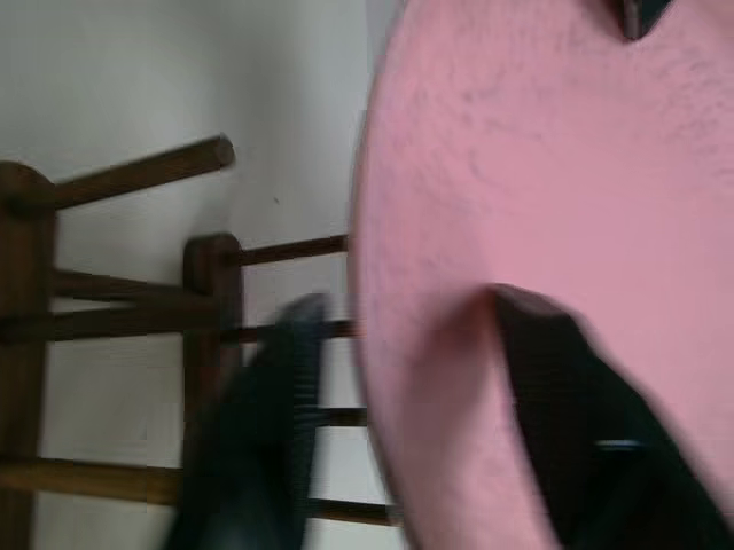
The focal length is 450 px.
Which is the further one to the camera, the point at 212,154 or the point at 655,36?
the point at 655,36

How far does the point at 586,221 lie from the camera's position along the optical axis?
132 mm

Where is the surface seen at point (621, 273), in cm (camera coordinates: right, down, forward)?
(7.9, 0.0, 13.7)

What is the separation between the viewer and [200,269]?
211 mm

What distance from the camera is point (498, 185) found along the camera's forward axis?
0.12 m

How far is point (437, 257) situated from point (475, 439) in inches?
1.61

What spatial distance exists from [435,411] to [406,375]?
0.036 feet

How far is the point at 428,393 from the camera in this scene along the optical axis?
9.5 centimetres

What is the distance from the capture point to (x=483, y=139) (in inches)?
4.46

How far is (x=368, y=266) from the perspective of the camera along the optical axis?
0.08 m

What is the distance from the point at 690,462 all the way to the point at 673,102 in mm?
139

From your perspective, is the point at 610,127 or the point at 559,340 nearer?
the point at 559,340

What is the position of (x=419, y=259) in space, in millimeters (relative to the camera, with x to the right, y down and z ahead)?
(12, -3, 97)

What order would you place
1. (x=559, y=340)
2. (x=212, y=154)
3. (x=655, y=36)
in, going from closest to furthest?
(x=559, y=340), (x=212, y=154), (x=655, y=36)

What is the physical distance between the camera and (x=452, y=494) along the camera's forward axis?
9.1cm

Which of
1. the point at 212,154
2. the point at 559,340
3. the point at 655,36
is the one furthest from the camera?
the point at 655,36

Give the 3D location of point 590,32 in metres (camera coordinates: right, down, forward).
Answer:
(0.070, -0.074, 0.136)

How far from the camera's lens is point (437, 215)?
0.333ft

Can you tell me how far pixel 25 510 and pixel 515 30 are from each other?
200mm

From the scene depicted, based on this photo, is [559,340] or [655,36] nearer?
[559,340]

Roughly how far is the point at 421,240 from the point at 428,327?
19mm

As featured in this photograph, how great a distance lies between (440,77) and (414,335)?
0.06 m

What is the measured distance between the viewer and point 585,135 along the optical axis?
0.439 feet
